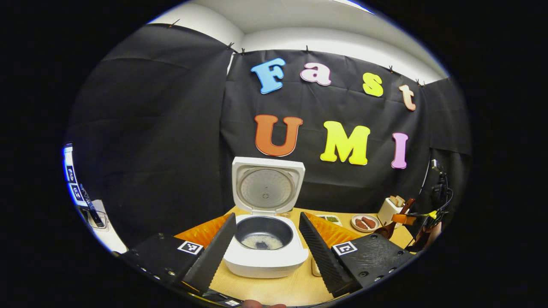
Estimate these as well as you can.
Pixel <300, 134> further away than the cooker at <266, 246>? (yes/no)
yes
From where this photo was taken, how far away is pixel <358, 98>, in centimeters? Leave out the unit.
71.0
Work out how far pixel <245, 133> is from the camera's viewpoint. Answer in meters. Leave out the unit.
0.886
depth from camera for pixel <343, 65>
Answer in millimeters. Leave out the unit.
689
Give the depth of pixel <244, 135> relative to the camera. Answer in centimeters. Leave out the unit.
88.7
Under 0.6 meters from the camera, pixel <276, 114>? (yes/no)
no
